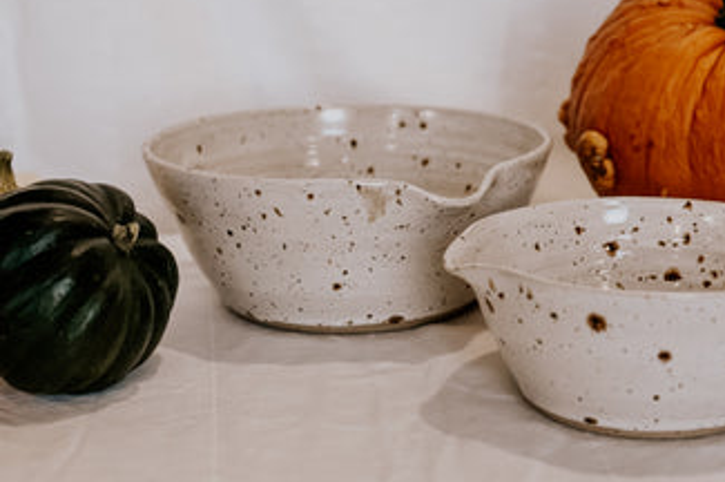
Let me know the depth of the large speckled ceramic bowl at column 340, row 208. Tell me briefly.
Answer:
103.6 centimeters, roughly.
Is point column 148, row 54 nearer to the point the photo was taken from than point column 505, row 293?
Answer:
No.
I'd like the distance from the camera to point column 378, row 324. Tell me briefly.
Answer:
Around 108.0 centimeters.
Report the point-to-point distance between the large speckled ceramic bowl at column 340, row 208 and point column 505, row 293. Tell me briefly.
Answer:
It's about 12.2 centimeters.
